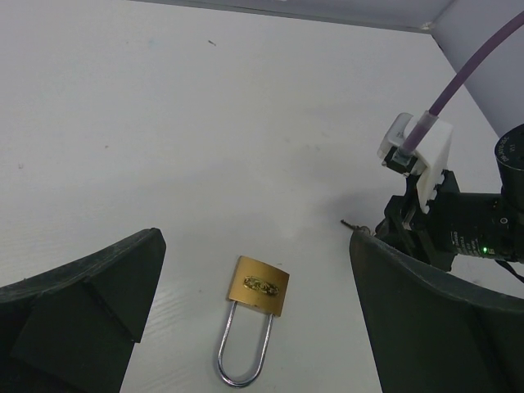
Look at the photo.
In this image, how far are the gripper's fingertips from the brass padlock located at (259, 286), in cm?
18.3
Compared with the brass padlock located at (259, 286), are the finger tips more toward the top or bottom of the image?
top
